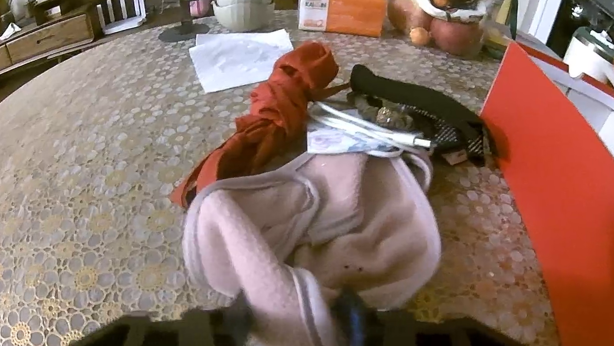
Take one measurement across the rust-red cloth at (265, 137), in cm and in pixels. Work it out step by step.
Real size ≈ 4.2 cm
Edge pixels: (240, 116), (284, 154)
Size in the image = √((284 − 240)² + (154 − 116)²) = 58 px
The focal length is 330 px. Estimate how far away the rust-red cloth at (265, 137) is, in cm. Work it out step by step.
Distance = focal length × real size / size in the image = 330 × 4.2 / 58 = 23.9 cm
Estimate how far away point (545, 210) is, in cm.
19.5
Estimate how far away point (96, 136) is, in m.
0.264
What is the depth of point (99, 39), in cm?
123.3
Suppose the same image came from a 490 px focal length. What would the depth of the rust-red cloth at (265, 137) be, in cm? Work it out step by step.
Distance = focal length × real size / size in the image = 490 × 4.2 / 58 = 35.5 cm
